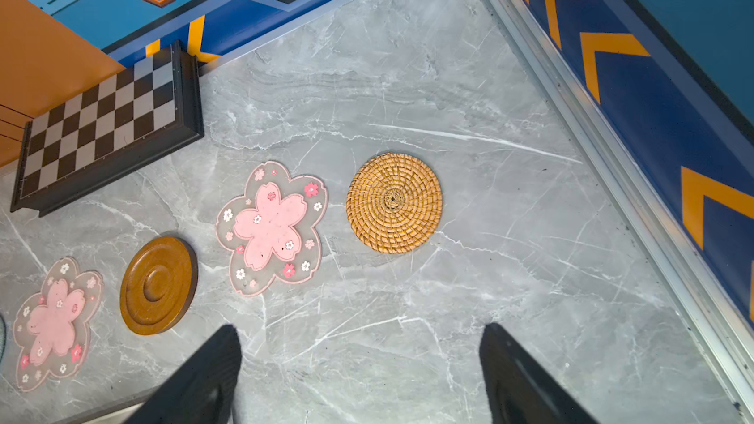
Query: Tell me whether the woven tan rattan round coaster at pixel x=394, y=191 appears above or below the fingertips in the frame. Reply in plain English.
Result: The woven tan rattan round coaster at pixel x=394, y=191 appears above the fingertips in the frame.
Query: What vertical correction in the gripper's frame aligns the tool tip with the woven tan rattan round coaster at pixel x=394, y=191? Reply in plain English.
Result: The up/down move of the end effector in its own frame that lines it up with the woven tan rattan round coaster at pixel x=394, y=191 is 8.8 cm down.
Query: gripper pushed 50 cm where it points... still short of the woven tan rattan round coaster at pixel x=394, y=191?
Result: no
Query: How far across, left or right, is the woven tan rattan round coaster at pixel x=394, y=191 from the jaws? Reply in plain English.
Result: Measured sideways from the fingers, the position of the woven tan rattan round coaster at pixel x=394, y=191 is 4.3 cm right.
